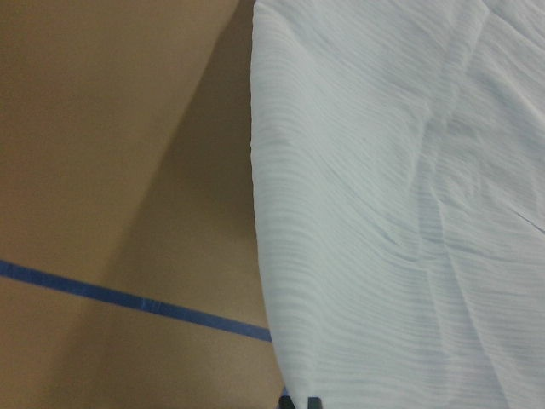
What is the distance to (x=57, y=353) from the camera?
0.830 ft

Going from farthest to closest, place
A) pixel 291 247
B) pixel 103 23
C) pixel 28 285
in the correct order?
pixel 103 23, pixel 28 285, pixel 291 247

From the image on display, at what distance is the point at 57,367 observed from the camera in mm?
254

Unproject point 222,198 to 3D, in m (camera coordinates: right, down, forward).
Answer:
(-0.038, -0.007, 0.303)

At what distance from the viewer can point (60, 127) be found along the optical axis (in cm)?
26.6

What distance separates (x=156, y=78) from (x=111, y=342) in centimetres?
18.7

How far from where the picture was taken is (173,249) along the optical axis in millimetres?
289

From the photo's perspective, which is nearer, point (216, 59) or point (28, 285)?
point (28, 285)

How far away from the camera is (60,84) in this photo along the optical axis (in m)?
0.270

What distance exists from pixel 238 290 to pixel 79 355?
115mm

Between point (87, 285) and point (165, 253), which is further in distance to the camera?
point (165, 253)

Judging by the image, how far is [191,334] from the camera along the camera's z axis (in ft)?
0.914

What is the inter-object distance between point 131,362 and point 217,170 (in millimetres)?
147

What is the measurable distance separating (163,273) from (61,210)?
8.1cm

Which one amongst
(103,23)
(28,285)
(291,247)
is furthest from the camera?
(103,23)

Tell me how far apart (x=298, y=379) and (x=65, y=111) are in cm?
22.9

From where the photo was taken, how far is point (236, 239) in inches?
12.07

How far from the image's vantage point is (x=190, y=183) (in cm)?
29.5

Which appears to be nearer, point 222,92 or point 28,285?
point 28,285

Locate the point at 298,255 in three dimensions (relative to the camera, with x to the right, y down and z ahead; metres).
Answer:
(0.012, 0.022, 0.183)

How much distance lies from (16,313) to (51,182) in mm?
86

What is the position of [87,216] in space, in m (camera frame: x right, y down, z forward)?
(-0.126, 0.007, 0.270)

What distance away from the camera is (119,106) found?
28.5 centimetres
